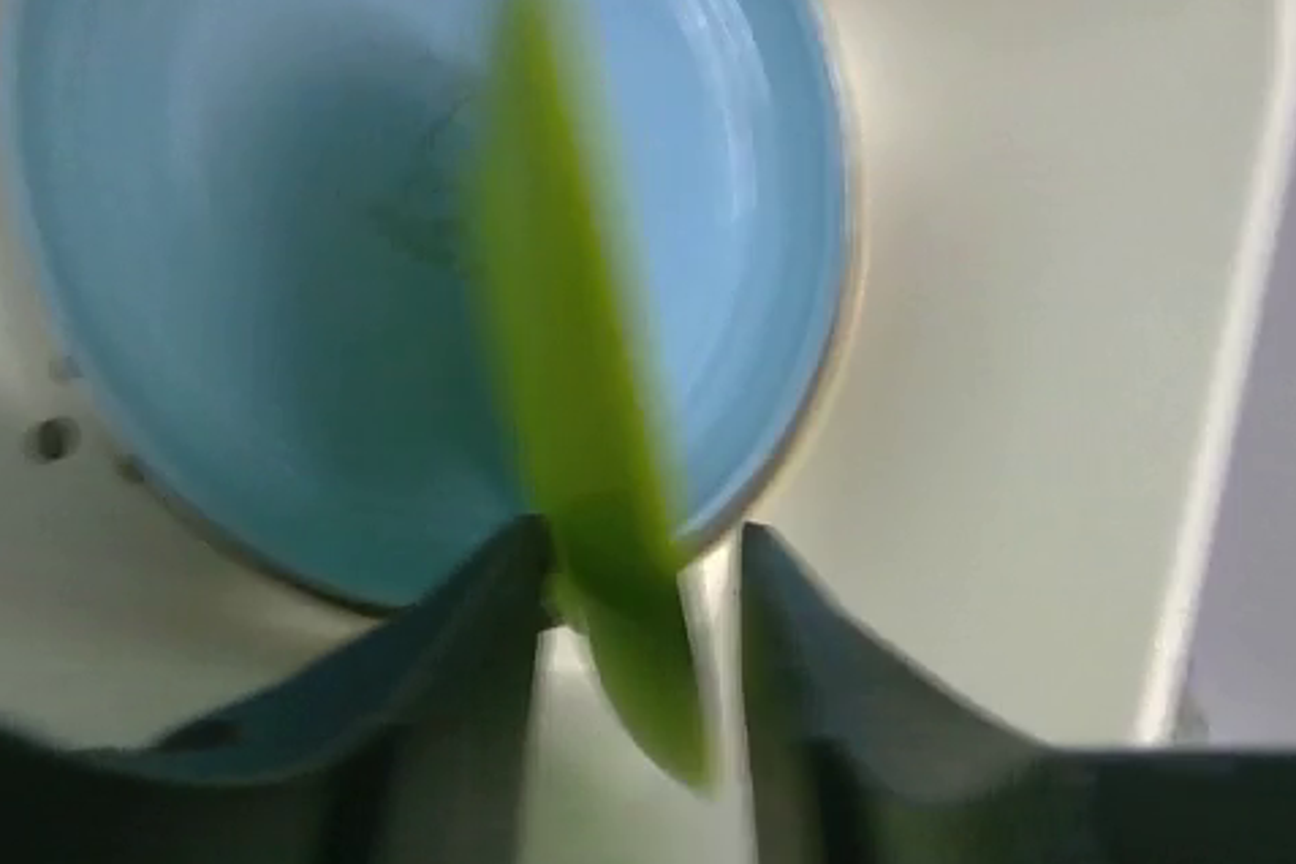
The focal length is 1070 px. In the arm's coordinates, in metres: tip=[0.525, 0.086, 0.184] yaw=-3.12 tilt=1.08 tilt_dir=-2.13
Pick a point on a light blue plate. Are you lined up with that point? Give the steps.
Light blue plate: at (254, 167)
Spot straight below the gripper: (641, 543)
Gap right in the picture ≈ -0.009 m
Gap up in the picture ≈ 0.065 m
Picture right, in the arm's axes = (cos(yaw), sin(yaw)) = (cos(-3.12), sin(-3.12)) = (-1.000, -0.022)
Picture up, in the arm's axes = (-sin(yaw), cos(yaw)) = (0.022, -1.000)
Move = gap right × picture right + gap up × picture up = -0.009 × (-1.000, -0.022) + 0.065 × (0.022, -1.000) = (0.010, -0.065) m
Goal = tip + move = (0.525, 0.086) + (0.010, -0.065) = (0.535, 0.021) m
Distance to move = √(0.010² + (-0.065)²) = 0.066 m
Lined up (within 0.02 m)? 0.066 ≥ 0.02, so no
